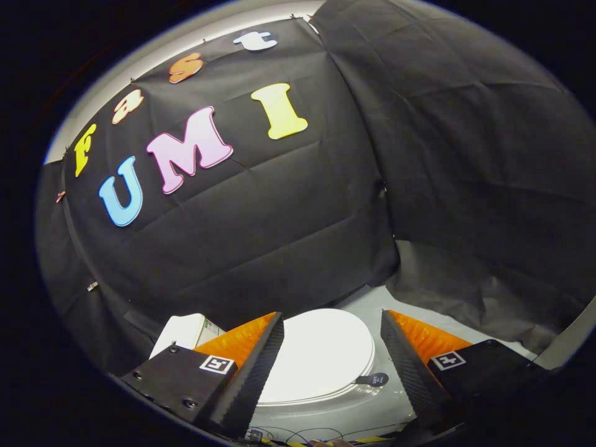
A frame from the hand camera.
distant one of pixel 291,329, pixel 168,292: Pixel 168,292.
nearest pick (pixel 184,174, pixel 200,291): Pixel 184,174.
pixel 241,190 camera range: 0.78 m.
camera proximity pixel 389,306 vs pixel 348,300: Pixel 389,306.
